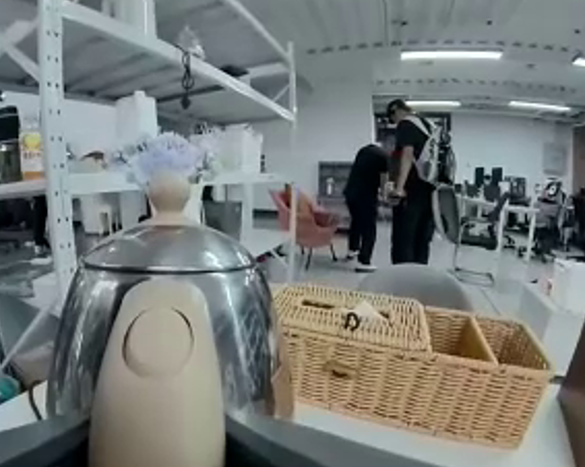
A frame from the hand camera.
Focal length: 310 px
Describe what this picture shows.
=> A shiny metal kettle with a beige handle and a wicker box with compartments sit on a white surface, with metal shelving and two people standing in an office-like room behind them.
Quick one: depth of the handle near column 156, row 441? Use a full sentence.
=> The z-distance from the camera to the handle near column 156, row 441 is 0.2 feet.
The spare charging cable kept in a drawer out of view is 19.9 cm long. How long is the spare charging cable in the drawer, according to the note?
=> The note says the spare charging cable is 19.9 cm long.
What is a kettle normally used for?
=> Boiling water
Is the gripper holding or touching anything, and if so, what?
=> The kettle's beige handle is right between the dark gripper parts at the bottom edge, but it isn't clear whether they are touching it.
